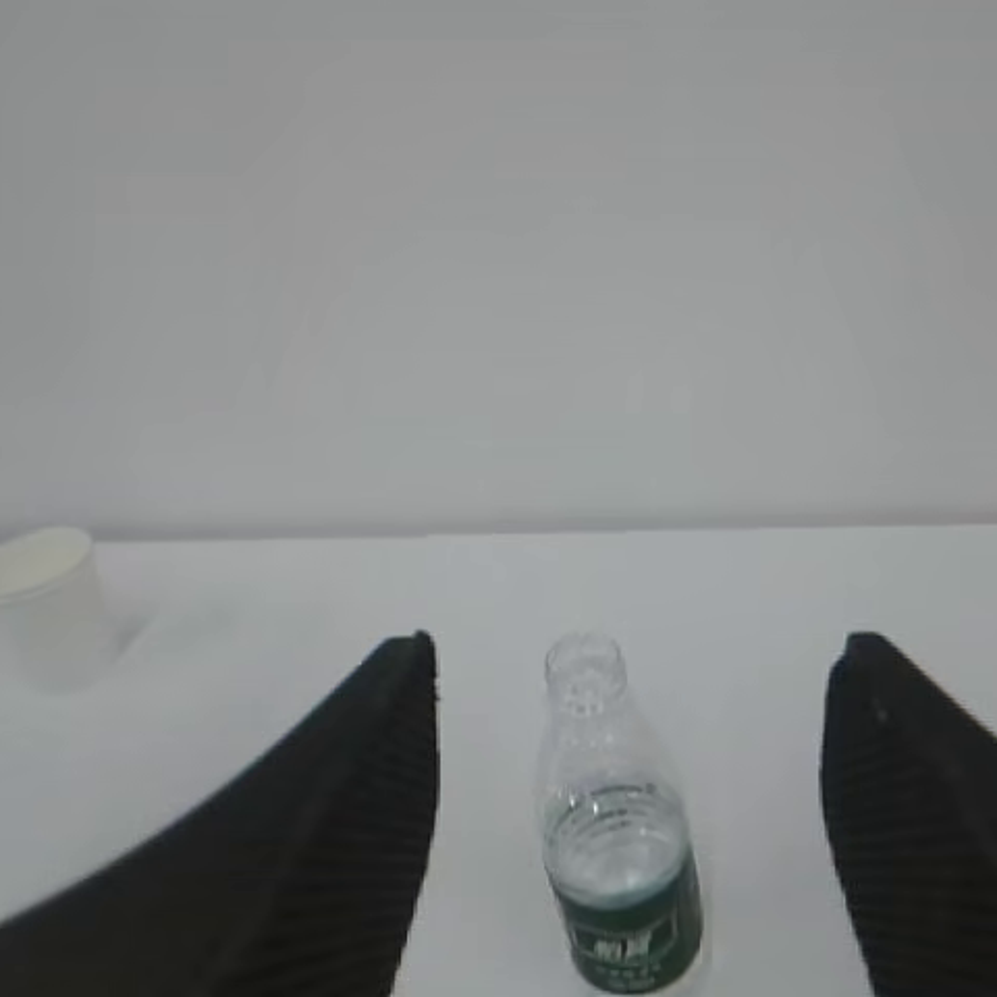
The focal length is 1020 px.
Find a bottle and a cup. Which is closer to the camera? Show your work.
Bottle: pixel (620, 863), depth ~ 37.6 cm
Cup: pixel (38, 582), depth ~ 61.2 cm
Depths: 37.6 < 61.2
Closer to the camera: bottle
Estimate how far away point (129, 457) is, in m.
0.756
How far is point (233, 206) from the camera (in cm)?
63.5
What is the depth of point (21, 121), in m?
0.619
